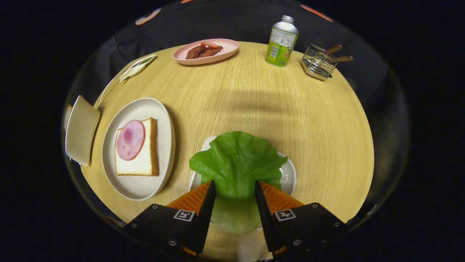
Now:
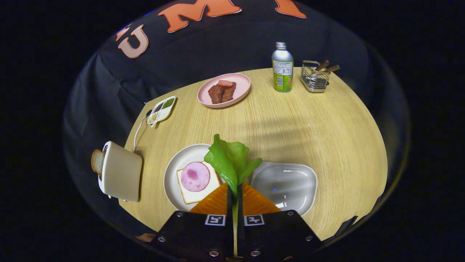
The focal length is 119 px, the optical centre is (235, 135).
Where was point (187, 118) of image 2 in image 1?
[154, 74]
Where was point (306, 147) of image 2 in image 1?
[286, 131]
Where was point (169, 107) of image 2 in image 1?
[144, 64]
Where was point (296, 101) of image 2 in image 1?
[287, 77]
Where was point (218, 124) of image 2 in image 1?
[181, 81]
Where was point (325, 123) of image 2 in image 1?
[317, 110]
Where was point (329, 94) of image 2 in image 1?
[329, 86]
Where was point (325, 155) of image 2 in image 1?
[308, 150]
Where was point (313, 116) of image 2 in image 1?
[304, 98]
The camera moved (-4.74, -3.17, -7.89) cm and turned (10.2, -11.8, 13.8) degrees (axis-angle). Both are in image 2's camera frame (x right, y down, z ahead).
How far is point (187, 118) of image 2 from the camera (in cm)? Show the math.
Match in image 1: (154, 74)
Lens distortion: too large to triangulate
Depth: about 40.2 cm
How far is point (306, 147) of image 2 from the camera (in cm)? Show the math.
Match in image 1: (286, 131)
Lens distortion: too large to triangulate
Depth: about 24.1 cm
